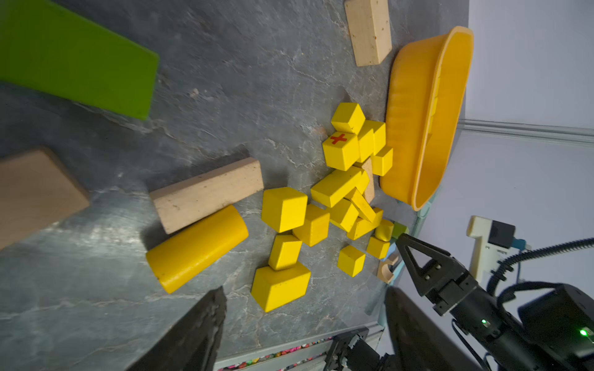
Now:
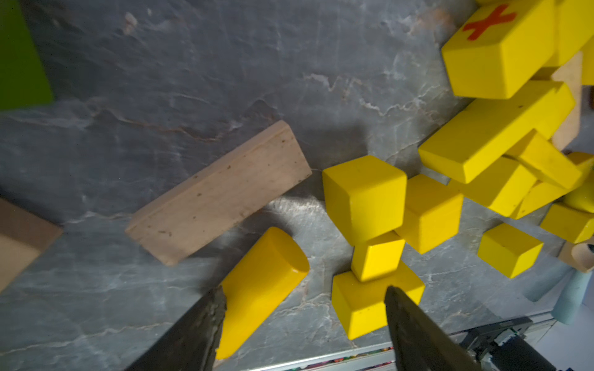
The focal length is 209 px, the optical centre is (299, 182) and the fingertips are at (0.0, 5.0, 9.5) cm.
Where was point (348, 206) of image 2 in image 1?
[280, 207]
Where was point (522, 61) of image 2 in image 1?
[349, 157]
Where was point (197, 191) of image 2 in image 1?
[204, 184]
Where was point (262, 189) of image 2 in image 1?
[237, 191]
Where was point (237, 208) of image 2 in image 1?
[221, 200]
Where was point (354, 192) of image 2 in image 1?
[284, 198]
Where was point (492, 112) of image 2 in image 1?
[341, 176]
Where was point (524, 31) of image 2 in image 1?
[349, 146]
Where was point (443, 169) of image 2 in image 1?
[321, 200]
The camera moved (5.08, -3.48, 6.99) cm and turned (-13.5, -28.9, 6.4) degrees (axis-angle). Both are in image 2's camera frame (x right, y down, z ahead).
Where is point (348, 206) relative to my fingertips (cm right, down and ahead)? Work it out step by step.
Same point in image 1: (280, 207)
Lens distortion: small
Without the rotation = (280, 207) rotated by (13.5, 28.9, -6.4) degrees = (391, 152)
Parallax in y = 152 - 206 = -54 px
Pixels from centre = 152 - 182 = -30 px
Depth = (focal length * move down - pixels from centre * move ahead) / parallax = (209 * (-3.48) - (-30) * 6.99) / (-54) = (-727.32 - (-209.7)) / (-54) = -517.62 / (-54) = 9.6 cm
Right of the camera = (x - centre x) * depth / focal length = (348 - 299) * 9.6 / 209 = 2.3 cm
Down from the camera = (y - centre y) * depth / focal length = (206 - 182) * 9.6 / 209 = 1.1 cm
Offset = (right, down, depth) - fingertips = (2.3, 1.1, 9.6) - (0.0, 5.0, 9.5) = (2.3, -3.9, 0.1) cm
Would the fingertips close on that exact spot? no
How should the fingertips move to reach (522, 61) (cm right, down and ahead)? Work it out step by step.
Same point in image 1: (349, 157)
Lens distortion: small
Without the rotation = (349, 157) rotated by (13.5, 28.9, -6.4) degrees = (492, 71)
Parallax in x = 492 - 522 = -30 px
Pixels from centre = 492 - 299 = 193 px
Depth = (focal length * move right - pixels from centre * move ahead) / parallax = (209 * 5.08 - 193 * 6.99) / (-30) = (1061.72 - 1349.07) / (-30) = -287.35 / (-30) = 9.6 cm
Right of the camera ≈ 10.3 cm
Down from the camera ≈ -5.3 cm
Offset = (right, down, depth) - fingertips = (10.3, -5.3, 9.6) - (0.0, 5.0, 9.5) = (10.3, -10.3, 0.1) cm
Would the fingertips close on that exact spot? no
